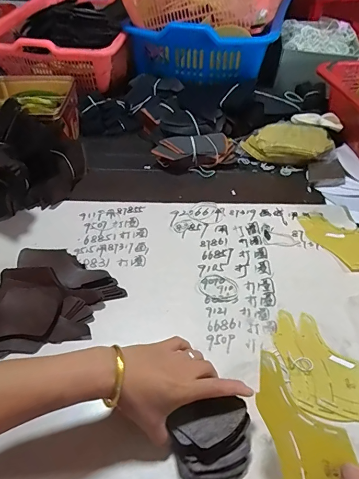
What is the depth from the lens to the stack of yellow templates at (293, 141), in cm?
79.5
